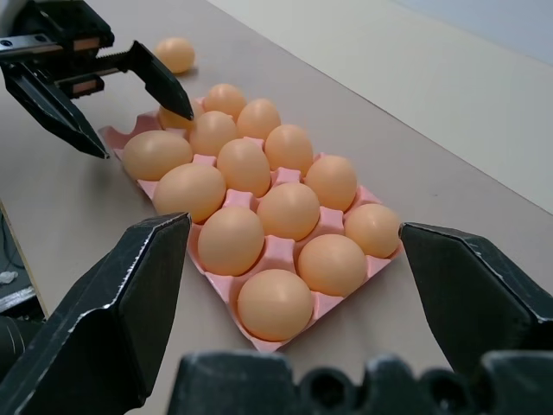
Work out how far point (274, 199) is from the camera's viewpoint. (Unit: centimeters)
22.6 cm
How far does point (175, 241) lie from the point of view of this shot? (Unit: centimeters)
8.6 cm
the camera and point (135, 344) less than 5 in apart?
Yes
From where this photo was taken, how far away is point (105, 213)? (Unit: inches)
10.3 in
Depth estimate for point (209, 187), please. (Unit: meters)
0.226 m
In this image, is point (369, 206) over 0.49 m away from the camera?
No
